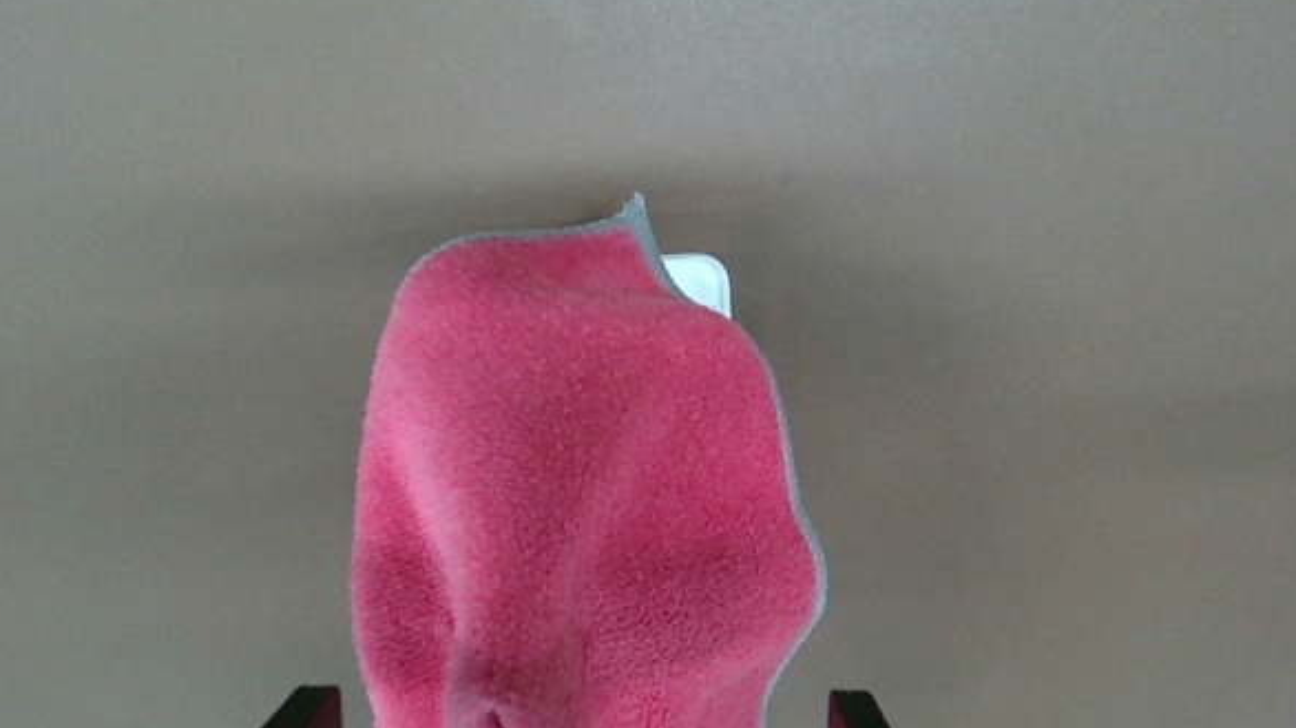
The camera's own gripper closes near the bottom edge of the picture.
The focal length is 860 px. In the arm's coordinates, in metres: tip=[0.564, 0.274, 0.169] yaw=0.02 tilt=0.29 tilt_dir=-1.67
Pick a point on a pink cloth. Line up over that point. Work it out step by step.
Pink cloth: pixel (587, 558)
Going straight down, the gripper lands at: (595, 651)
Error right in the image ≈ -0.002 m
Error up in the image ≈ 0.018 m
Image right, in the arm's axes = (cos(yaw), sin(yaw)) = (cos(0.02), sin(0.02)) = (1.000, 0.020)
Image up, in the arm's axes = (-sin(yaw), cos(yaw)) = (-0.020, 1.000)
Move = error right * image right + error up * image up = -0.002 * (1.000, 0.020) + 0.018 * (-0.020, 1.000) = (-0.002, 0.018) m
Target = tip + move = (0.564, 0.274) + (-0.002, 0.018) = (0.562, 0.292) m
Distance to move = sqrt((-0.002)^2 + 0.018^2) = 0.018 m
Lined up to begin with (within 0.02 m)? 0.018 < 0.02, so yes
